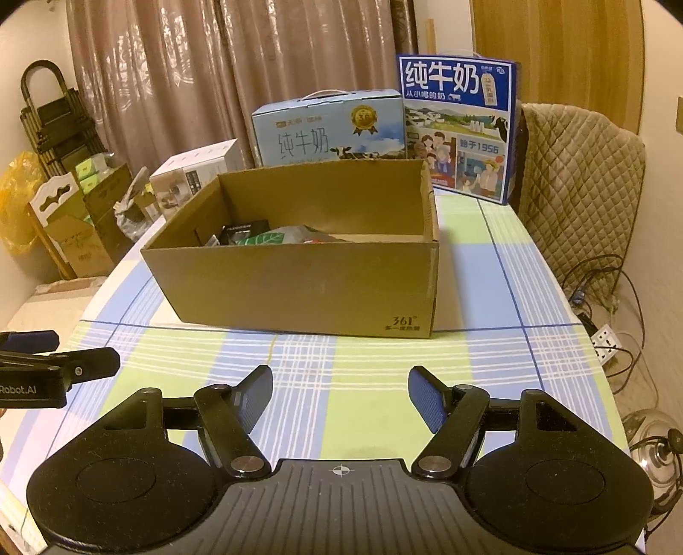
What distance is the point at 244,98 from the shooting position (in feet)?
4.021

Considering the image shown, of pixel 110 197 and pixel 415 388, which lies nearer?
pixel 415 388

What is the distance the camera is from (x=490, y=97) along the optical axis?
0.421 meters

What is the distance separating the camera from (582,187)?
561mm

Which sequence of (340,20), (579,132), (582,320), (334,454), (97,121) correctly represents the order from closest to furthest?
(334,454) → (579,132) → (582,320) → (340,20) → (97,121)

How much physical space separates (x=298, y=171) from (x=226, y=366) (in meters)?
0.291

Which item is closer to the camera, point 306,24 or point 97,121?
point 306,24

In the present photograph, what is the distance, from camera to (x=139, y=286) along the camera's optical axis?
49.3 cm

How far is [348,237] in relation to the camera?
50.8cm

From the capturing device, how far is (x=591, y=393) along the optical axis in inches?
9.87

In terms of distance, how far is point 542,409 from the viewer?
73 millimetres

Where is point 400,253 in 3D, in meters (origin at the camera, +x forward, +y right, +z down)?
(0.270, 0.051, -0.036)

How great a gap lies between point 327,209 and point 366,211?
0.061 m

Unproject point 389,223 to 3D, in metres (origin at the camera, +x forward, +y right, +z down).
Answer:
(0.486, 0.075, -0.111)

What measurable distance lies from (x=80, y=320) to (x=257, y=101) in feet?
4.157

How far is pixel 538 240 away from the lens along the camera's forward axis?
0.645m

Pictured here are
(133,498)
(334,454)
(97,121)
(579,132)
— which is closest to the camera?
(133,498)

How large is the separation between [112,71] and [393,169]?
1829mm

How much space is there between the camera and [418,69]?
46.5 cm

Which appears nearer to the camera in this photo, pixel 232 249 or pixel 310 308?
pixel 232 249

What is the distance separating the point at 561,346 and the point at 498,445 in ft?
0.543

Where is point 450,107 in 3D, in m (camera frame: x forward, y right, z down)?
(0.480, 0.198, -0.338)

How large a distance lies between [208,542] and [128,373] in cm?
41.9
